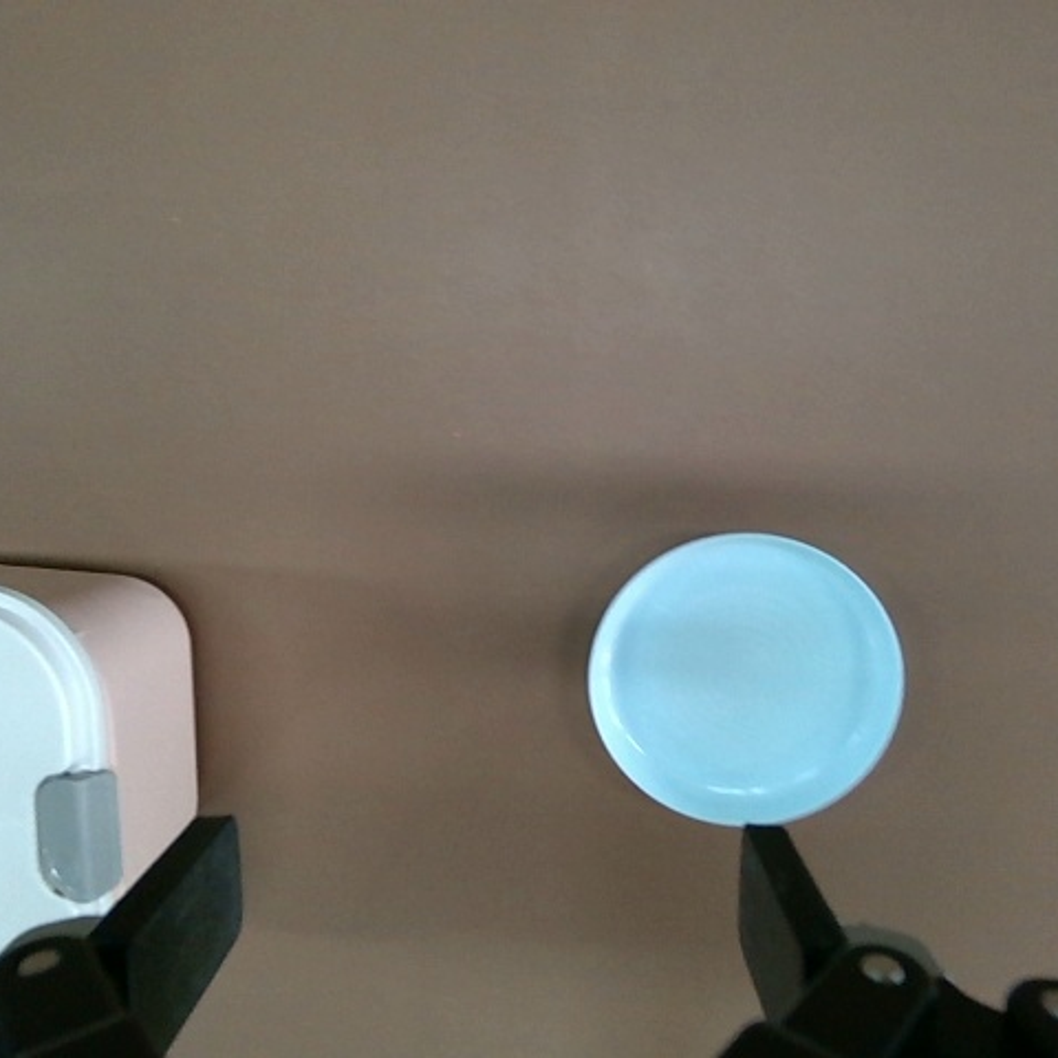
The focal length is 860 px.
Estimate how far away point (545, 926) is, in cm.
56.7
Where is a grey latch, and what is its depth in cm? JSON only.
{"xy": [76, 805], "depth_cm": 40.4}
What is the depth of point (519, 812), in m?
0.55
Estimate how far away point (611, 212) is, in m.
0.48
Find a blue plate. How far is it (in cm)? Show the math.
Location: (748, 677)
Edge pixels: (589, 678), (902, 678)
Span in the image = 902 - 589 = 313 px
Physical span ≈ 18.4 cm
Distance from the camera = focal length * physical span / span in the image = 860 * 18.4 / 313 = 50.6 cm
